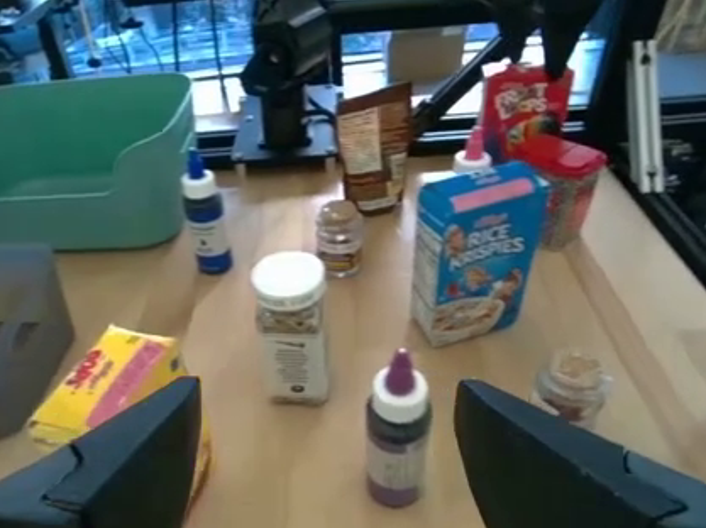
1. Would a person facing the camera see the purple-capped bottle located at (400, 412) to the right of the white-capped jar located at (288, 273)?
no
2. Suppose the image were accidentally flipped horizontally. Would the purple-capped bottle located at (400, 412) then show up to the left or right of the white-capped jar?
left
